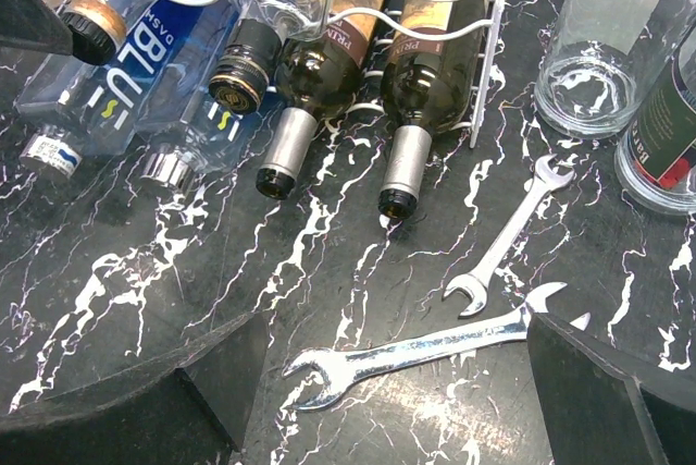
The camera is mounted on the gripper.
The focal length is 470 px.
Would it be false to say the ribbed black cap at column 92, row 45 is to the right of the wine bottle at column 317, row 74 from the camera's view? yes
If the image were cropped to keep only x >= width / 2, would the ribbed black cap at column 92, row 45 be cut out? yes
